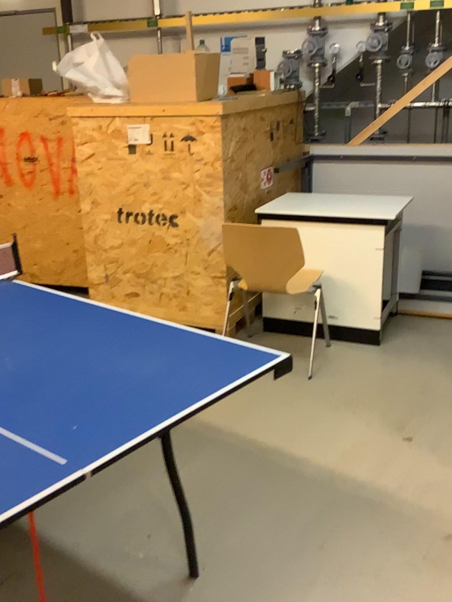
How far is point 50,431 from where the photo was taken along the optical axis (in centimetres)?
158

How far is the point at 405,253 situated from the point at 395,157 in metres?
0.69

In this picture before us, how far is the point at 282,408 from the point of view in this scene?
326 cm

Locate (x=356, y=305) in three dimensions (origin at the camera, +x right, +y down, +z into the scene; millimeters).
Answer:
(740, 26, 3889)

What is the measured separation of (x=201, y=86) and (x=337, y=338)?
1696mm

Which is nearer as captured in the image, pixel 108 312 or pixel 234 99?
pixel 108 312

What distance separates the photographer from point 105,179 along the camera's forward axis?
13.4 ft

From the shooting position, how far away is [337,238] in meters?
3.85

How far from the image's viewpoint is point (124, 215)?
4091 millimetres

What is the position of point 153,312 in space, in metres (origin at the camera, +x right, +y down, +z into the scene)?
(-0.45, 0.07, 4.22)

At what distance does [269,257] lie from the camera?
3.44 meters

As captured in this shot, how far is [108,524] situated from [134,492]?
209 mm

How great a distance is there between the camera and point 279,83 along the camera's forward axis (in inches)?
186

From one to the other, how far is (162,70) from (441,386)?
2265 millimetres

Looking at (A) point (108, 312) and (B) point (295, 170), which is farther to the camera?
(B) point (295, 170)

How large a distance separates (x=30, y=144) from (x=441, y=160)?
2.86 meters

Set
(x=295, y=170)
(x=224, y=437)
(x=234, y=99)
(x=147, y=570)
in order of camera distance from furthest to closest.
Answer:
(x=295, y=170) > (x=234, y=99) > (x=224, y=437) > (x=147, y=570)

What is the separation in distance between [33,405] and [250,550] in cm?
100

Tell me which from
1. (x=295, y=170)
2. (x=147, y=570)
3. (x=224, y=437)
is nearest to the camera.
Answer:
(x=147, y=570)

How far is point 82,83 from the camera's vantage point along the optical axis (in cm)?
387

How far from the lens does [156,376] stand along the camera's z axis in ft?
6.07

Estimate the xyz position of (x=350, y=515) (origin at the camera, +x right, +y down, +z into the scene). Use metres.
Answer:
(0.45, 0.77, 2.48)

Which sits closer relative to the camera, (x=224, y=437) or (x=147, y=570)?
(x=147, y=570)
